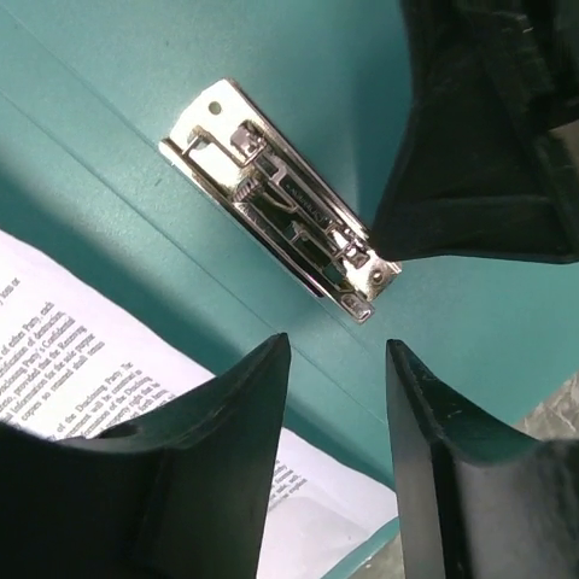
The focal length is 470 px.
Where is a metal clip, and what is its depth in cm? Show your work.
Pixel: (220, 144)
Opposite edges: (188, 107), (375, 295)
Apparent span = √((375 - 188)² + (295 - 107)²) = 265 px
True span ≈ 9.9 cm
Depth = focal length × true span / apparent span = 470 × 9.9 / 265 = 17.6 cm
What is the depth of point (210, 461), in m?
0.072
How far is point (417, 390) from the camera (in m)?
0.100
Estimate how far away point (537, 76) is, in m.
0.098
